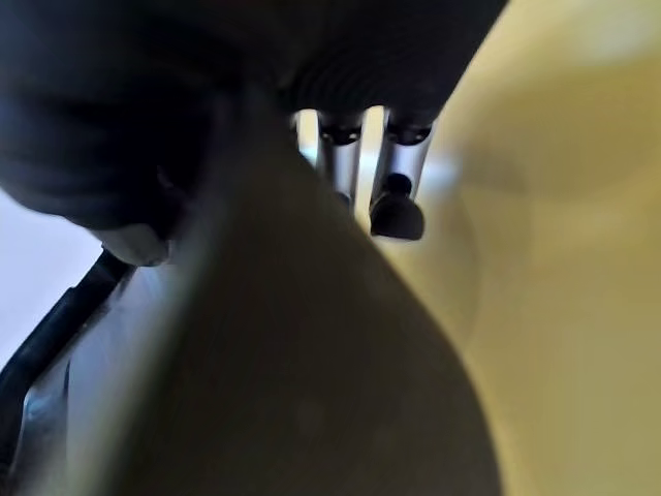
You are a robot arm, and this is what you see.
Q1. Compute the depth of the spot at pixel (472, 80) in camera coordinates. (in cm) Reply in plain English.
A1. The spot at pixel (472, 80) sits about 14.0 centimetres away.

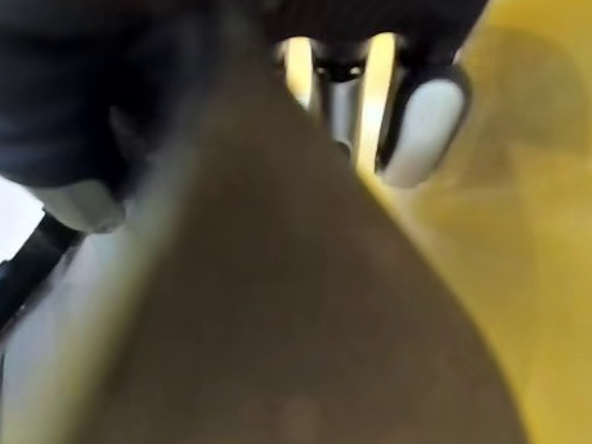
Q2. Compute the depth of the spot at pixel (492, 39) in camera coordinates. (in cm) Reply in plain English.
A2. The spot at pixel (492, 39) sits about 18.6 centimetres away.

